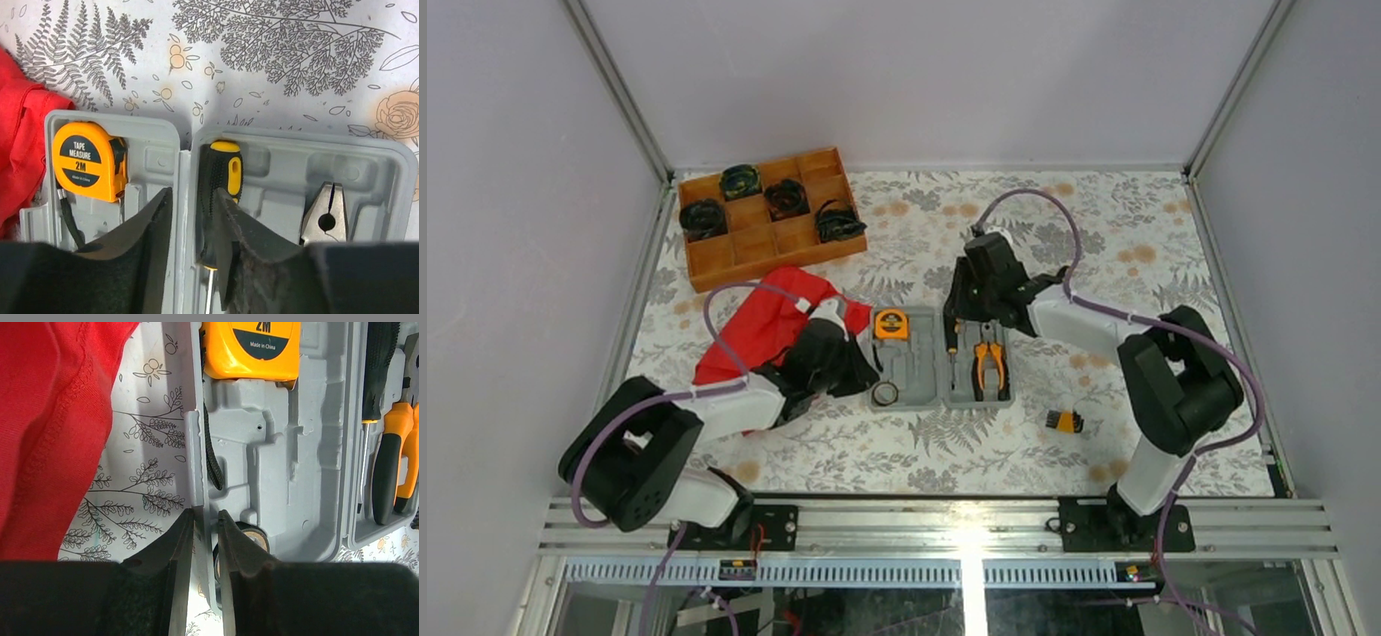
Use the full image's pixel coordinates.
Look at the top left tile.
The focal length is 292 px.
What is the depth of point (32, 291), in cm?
3.1
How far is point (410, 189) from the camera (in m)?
0.16
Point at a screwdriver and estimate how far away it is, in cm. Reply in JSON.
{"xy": [215, 177], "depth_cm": 17.7}
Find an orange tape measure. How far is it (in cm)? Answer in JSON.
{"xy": [86, 161], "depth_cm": 21.6}
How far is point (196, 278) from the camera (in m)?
0.21
